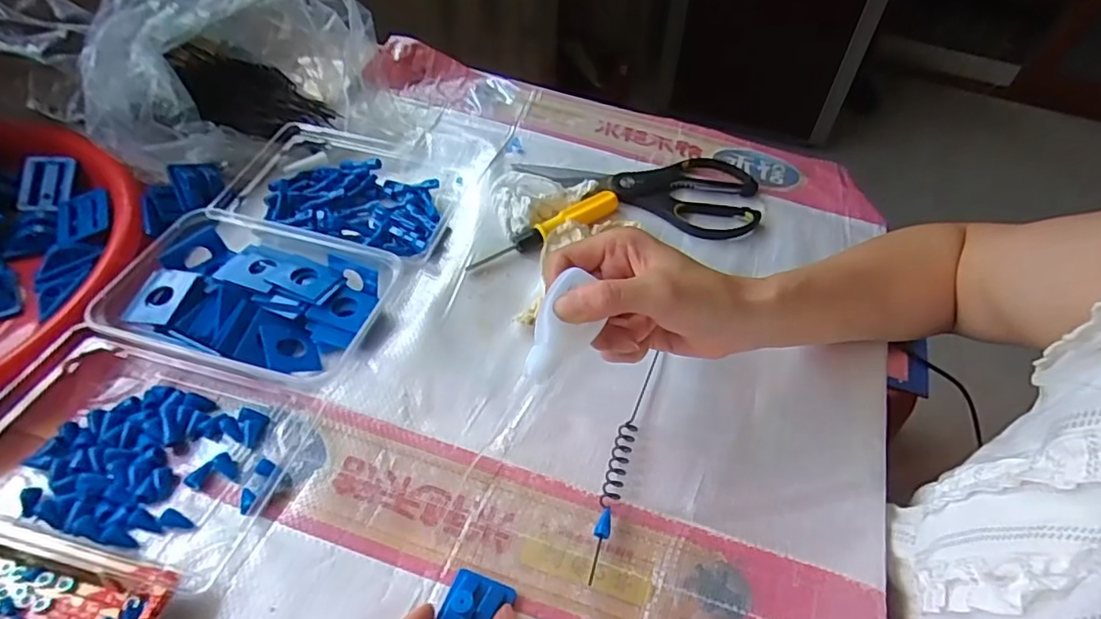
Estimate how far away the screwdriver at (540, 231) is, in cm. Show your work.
Edge pixels: (467, 266), (618, 198)
Physical size across the view ~ 13.6 cm
Size in the image = sqrt((618 - 467)**2 + (266 - 198)**2) = 166 px
Focal length ~ 590 px
Depth = focal length * physical size / size in the image = 590 * 13.6 / 166 = 48.3 cm
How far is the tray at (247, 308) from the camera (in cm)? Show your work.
Edge pixels: (89, 320), (404, 272)
Physical size across the view ~ 21.7 cm
Size in the image = sqrt((404 - 89)**2 + (320 - 272)**2) = 319 px
Depth = focal length * physical size / size in the image = 590 * 21.7 / 319 = 40.1 cm
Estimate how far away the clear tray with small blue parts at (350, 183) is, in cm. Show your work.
Edge pixels: (251, 159), (454, 210)
Physical size across the view ~ 17.2 cm
Size in the image = sqrt((454 - 251)**2 + (210 - 159)**2) = 209 px
Depth = focal length * physical size / size in the image = 590 * 17.2 / 209 = 48.6 cm
